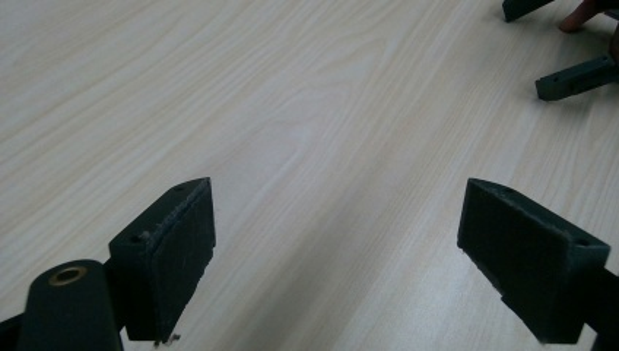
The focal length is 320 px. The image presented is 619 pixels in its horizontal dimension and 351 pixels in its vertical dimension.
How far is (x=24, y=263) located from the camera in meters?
0.161

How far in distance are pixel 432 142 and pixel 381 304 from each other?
11.4cm

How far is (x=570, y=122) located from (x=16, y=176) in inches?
14.60

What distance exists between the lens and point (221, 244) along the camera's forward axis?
0.572 feet

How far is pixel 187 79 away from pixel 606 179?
0.298 m

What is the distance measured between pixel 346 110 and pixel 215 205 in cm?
10.9

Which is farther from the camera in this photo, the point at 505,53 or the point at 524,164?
the point at 505,53

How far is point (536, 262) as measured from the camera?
0.231ft

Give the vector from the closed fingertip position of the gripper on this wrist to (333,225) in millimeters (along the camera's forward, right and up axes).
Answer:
(71, 4, -22)

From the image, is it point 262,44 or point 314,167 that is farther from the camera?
point 262,44

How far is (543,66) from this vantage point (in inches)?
10.33

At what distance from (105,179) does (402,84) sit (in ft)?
0.687

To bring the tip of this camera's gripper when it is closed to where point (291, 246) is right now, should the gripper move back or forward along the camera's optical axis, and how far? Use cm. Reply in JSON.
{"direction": "forward", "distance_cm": 6.4}

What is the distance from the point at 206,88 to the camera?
0.220m

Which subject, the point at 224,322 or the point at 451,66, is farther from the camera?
the point at 451,66

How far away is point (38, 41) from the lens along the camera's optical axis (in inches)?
8.98

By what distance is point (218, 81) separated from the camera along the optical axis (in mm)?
224

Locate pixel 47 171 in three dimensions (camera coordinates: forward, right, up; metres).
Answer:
(0.184, -0.153, 0.002)

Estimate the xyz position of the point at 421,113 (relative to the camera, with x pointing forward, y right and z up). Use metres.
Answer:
(0.228, 0.080, 0.045)

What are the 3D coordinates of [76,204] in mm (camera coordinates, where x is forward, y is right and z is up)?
(177, -131, -16)

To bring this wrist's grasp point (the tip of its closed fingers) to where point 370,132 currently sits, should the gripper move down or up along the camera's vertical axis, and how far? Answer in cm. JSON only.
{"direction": "up", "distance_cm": 3.7}

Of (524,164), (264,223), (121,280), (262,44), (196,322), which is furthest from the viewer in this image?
(262,44)

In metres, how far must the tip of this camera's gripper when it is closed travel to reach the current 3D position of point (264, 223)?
0.079

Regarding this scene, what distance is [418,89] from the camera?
238mm

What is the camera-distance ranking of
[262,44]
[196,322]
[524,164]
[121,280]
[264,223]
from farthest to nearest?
1. [262,44]
2. [524,164]
3. [264,223]
4. [196,322]
5. [121,280]

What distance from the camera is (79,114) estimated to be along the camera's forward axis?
0.663 feet

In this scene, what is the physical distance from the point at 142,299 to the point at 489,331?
0.176 metres
